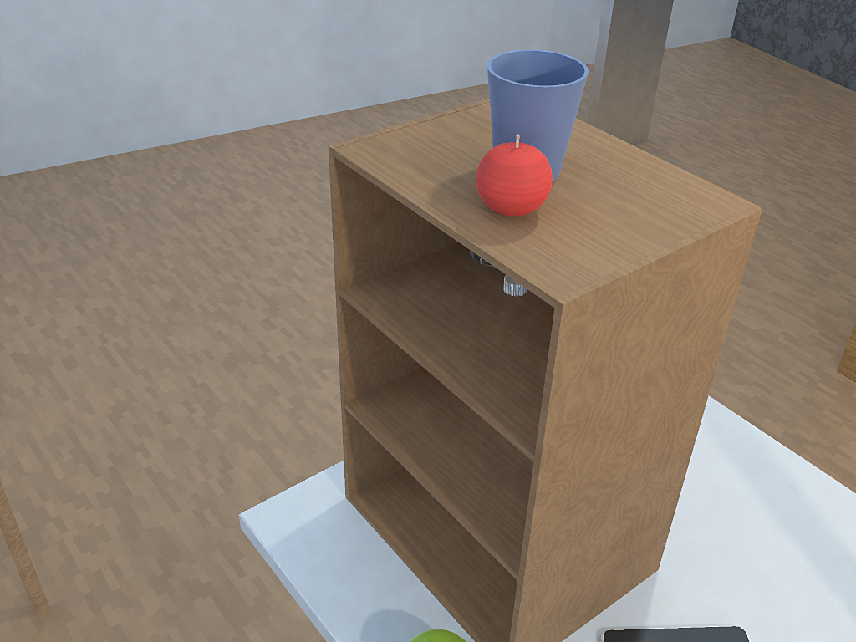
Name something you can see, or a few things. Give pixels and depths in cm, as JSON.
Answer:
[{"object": "cup", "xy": [536, 104], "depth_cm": 69.6}]

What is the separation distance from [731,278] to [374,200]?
1.116ft

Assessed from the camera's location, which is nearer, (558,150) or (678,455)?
(558,150)

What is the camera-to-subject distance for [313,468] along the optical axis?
2.024 m

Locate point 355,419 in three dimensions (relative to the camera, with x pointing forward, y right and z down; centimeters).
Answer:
(101.0, -8.3, 11.3)

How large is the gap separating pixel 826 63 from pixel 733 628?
3.738 metres

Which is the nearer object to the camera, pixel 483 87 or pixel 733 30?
pixel 483 87

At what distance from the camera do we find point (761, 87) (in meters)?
3.940

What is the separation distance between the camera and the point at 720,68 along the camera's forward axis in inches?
161.82

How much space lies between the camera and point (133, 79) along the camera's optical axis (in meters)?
3.149

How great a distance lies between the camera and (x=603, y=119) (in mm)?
3236

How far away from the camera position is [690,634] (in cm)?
93.4

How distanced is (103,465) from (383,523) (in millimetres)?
1197

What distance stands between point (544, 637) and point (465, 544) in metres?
0.161

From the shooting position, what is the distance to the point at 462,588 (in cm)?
97.6

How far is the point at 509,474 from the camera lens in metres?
0.904

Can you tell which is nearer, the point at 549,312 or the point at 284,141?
the point at 549,312

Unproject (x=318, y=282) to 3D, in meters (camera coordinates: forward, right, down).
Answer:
(2.629, -0.327, -0.117)
